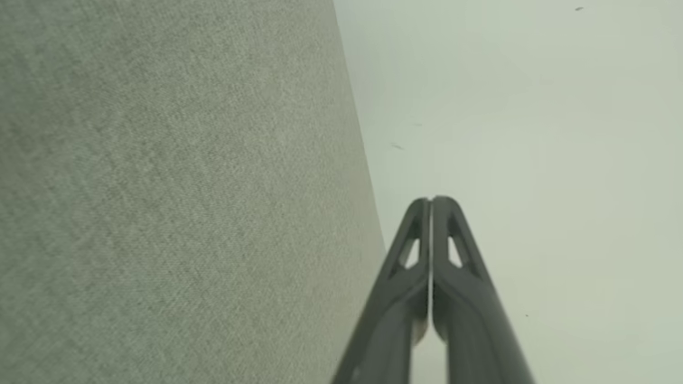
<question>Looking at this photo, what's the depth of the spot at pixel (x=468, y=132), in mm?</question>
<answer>600 millimeters</answer>
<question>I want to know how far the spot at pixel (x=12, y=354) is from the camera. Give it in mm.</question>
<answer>147 millimeters</answer>
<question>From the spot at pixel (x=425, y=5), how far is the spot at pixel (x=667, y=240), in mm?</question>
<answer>506 millimeters</answer>
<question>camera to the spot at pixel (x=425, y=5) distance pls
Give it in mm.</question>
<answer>527 millimeters</answer>
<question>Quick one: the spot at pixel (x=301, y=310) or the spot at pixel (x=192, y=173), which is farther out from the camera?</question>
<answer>the spot at pixel (x=301, y=310)</answer>
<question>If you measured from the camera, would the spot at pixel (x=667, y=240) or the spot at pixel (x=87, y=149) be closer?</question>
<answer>the spot at pixel (x=87, y=149)</answer>
